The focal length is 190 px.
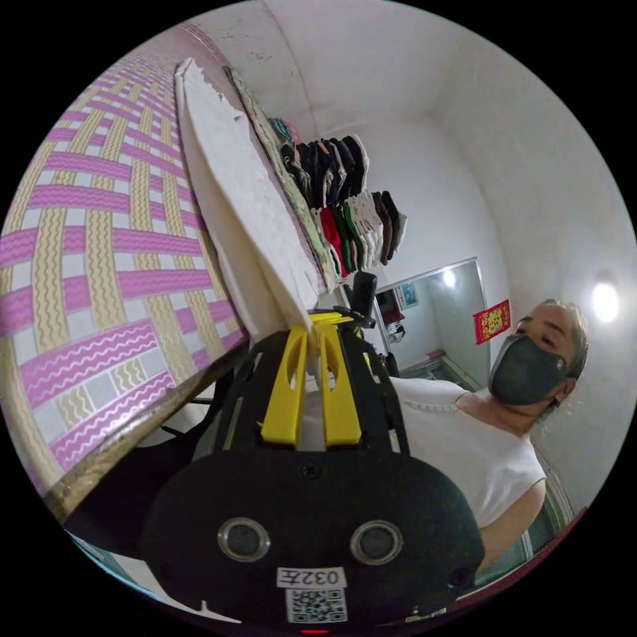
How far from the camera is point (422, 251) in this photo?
70.32 inches

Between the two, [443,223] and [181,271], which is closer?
[181,271]

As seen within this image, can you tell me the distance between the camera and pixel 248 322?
14.0 centimetres

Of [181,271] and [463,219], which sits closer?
[181,271]

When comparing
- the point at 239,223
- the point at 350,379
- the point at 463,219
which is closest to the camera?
the point at 350,379

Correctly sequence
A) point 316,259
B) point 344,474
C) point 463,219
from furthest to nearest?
point 463,219 → point 316,259 → point 344,474

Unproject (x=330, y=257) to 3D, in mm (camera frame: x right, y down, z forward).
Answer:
(51, -307, 811)

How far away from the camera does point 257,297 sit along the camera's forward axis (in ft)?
0.45

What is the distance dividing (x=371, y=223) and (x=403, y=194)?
152.5 centimetres

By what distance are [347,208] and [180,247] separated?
84.1 cm

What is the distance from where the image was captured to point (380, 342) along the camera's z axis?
6.850 feet

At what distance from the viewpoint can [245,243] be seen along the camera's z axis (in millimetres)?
129

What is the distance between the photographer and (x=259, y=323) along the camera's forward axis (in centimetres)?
14.2

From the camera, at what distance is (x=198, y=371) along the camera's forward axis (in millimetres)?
91

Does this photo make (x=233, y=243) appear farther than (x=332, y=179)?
No

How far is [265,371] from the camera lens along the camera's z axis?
0.09m

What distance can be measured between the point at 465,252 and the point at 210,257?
2493 mm

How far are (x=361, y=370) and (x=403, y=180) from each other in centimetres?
237.8

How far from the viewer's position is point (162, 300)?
0.253ft

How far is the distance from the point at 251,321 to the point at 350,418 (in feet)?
0.35

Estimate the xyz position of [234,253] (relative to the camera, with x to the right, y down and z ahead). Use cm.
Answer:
(-6.6, -5.6, 13.0)

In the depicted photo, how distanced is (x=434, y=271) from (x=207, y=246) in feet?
7.42

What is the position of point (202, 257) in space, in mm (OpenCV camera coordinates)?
(-86, -50, 116)
